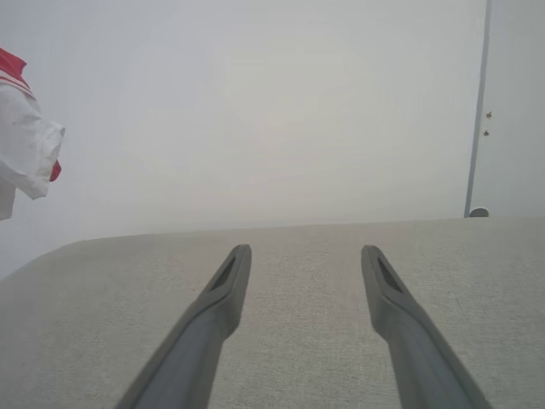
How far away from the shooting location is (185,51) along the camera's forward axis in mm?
591

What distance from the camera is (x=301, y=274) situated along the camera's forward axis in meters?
0.358

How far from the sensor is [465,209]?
592 millimetres

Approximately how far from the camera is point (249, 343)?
280 millimetres

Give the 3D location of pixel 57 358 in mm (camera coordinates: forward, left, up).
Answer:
(327, 237, -170)

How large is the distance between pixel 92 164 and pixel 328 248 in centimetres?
65.7

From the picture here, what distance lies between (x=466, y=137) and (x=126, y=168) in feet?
2.560

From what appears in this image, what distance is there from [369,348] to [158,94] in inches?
25.08

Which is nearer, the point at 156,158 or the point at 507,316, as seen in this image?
the point at 507,316

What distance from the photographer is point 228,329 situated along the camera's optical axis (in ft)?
0.279

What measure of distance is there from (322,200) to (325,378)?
459 millimetres

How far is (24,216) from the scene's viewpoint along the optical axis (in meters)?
0.878

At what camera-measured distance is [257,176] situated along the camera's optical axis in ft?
2.192

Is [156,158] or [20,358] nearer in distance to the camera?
[20,358]

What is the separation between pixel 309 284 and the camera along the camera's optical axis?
13.23 inches

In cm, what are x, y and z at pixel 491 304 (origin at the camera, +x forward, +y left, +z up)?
(25.7, -21.8, -10.1)

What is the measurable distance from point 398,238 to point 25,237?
3.506ft

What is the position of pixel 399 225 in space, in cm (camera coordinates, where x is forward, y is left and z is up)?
(43.2, -20.3, -3.3)

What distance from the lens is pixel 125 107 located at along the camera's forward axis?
0.670 m

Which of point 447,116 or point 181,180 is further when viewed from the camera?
point 181,180

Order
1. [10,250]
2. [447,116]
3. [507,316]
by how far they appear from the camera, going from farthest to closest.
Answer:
[10,250] → [447,116] → [507,316]

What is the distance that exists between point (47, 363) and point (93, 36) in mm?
620

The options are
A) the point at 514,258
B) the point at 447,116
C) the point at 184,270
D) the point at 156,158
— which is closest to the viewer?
the point at 514,258
